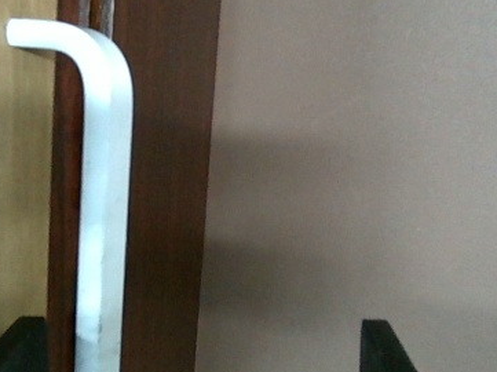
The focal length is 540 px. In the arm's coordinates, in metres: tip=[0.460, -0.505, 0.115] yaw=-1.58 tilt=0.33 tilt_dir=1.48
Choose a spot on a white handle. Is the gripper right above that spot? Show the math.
White handle: pixel (99, 59)
Going straight down, the gripper lands at: (293, 248)
Gap right in the image ≈ -0.012 m
Gap up in the image ≈ 0.086 m
Image right, in the arm's axes = (cos(yaw), sin(yaw)) = (cos(-1.58), sin(-1.58)) = (-0.009, -1.000)
Image up, in the arm's axes = (-sin(yaw), cos(yaw)) = (1.000, -0.009)
Move = gap right * image right + gap up * image up = -0.012 * (-0.009, -1.000) + 0.086 * (1.000, -0.009) = (0.086, 0.011) m
Target = tip + move = (0.460, -0.505) + (0.086, 0.011) = (0.546, -0.494) m
Length of the move = sqrt(0.086^2 + 0.011^2) = 0.087 m
Lined up (within 0.02 m)? 0.087 >= 0.02, so no
